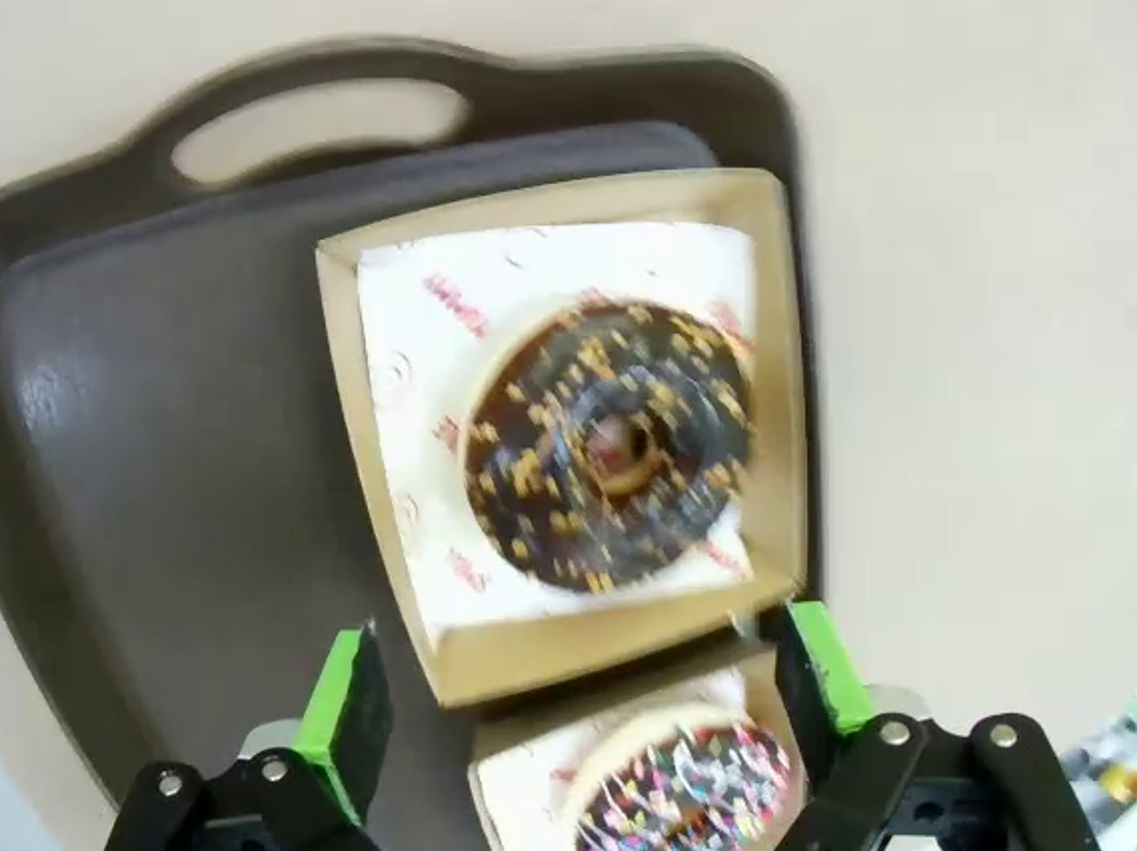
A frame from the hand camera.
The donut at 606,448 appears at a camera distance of 213 mm.
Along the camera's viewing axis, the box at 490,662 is 231 mm out.
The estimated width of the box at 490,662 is 140 mm.
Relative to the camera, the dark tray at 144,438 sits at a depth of 203 mm.
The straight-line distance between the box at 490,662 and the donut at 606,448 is 84 mm.
